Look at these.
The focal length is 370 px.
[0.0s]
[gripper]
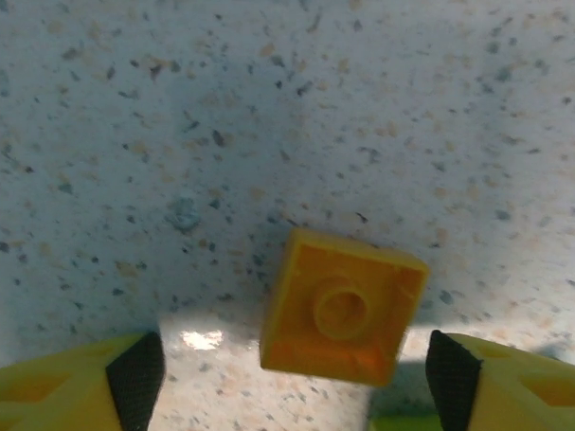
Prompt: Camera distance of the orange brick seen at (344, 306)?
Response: 8.6 centimetres.

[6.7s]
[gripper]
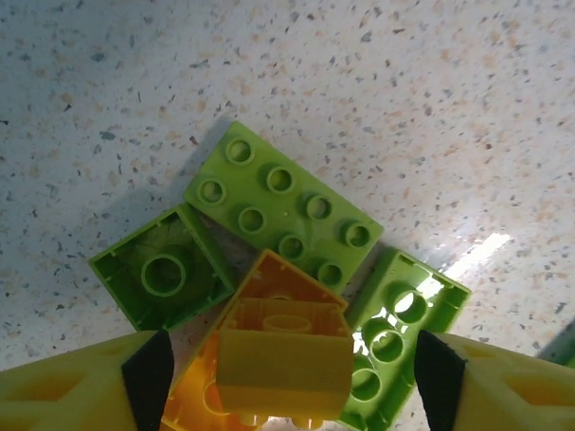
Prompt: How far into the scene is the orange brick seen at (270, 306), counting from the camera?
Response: 10.2 centimetres.

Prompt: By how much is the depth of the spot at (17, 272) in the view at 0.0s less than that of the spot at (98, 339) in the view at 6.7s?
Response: 4.9 centimetres.

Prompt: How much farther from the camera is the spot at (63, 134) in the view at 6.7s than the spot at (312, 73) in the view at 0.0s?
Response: 4.5 centimetres.

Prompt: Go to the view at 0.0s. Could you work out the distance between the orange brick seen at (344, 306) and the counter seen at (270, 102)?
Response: 4.9 centimetres.

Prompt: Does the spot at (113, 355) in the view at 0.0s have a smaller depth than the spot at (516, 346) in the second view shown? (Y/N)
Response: Y.

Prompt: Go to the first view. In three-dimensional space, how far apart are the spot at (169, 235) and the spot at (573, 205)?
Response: 10.6 centimetres.

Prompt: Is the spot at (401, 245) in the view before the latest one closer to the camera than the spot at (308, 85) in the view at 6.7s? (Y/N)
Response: Y.

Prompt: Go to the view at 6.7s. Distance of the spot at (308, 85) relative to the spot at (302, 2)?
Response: 2.9 centimetres.

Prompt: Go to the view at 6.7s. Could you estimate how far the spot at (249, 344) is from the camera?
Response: 8.4 centimetres.

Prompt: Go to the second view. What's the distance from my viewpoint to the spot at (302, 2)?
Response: 12.8 centimetres.

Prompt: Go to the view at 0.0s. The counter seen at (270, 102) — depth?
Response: 8.2 centimetres.

